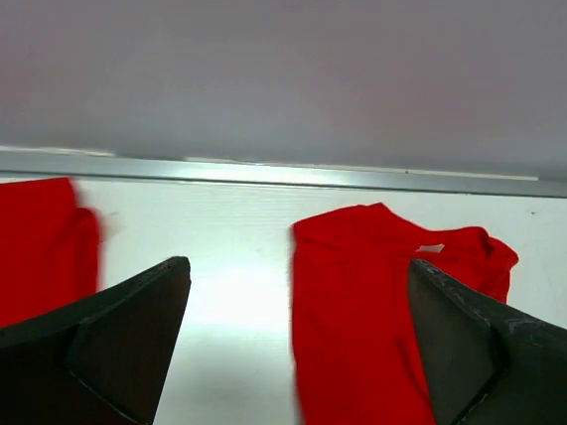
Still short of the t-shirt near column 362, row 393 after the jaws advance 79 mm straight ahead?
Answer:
No
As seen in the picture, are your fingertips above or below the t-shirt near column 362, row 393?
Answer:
Above
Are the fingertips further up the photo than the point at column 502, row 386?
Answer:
Yes
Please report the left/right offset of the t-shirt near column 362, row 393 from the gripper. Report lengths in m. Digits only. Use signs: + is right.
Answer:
+0.058
